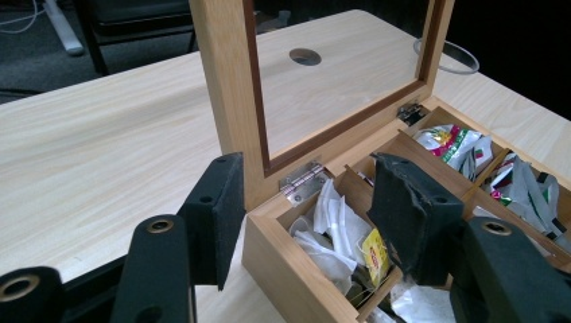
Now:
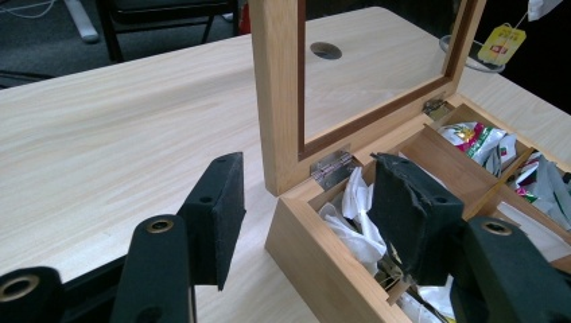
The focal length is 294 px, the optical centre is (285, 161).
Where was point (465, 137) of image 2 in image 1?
[442, 141]
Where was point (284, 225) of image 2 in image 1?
[255, 242]
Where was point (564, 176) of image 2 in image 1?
[539, 177]
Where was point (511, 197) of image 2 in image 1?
[486, 200]
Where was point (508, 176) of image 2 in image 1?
[483, 179]
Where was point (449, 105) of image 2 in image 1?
[424, 109]
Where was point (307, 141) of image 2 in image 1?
[276, 155]
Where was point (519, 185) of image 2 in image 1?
[493, 187]
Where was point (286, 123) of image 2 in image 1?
[246, 141]
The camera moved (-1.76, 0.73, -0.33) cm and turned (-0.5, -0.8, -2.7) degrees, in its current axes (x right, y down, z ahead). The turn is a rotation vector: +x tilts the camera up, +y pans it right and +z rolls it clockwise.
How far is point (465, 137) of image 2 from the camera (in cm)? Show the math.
Same point in image 1: (442, 141)
Lens distortion: small
Corrected for the turn = (442, 141) rotated by (0.5, 0.8, 2.7) degrees = (448, 146)
Disparity in x = 448 - 465 = -17 px
Pixels from centre = 448 - 285 = 163 px
Depth = (focal length * move right - pixels from centre * move ahead) / disparity = (294 * (-1.76) - 163 * (-0.33)) / (-17) = (-517.44 - (-53.79)) / (-17) = -463.65 / (-17) = 27.3 cm
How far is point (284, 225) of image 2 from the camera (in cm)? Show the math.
Same point in image 1: (255, 242)
Lens distortion: small
Corrected for the turn = (255, 242) rotated by (0.5, 0.8, 2.7) degrees = (256, 238)
Disparity in x = 256 - 284 = -28 px
Pixels from centre = 256 - 285 = -29 px
Depth = (focal length * move right - pixels from centre * move ahead) / disparity = (294 * (-1.76) - (-29) * (-0.33)) / (-28) = (-517.44 - 9.57) / (-28) = -527.01 / (-28) = 18.8 cm
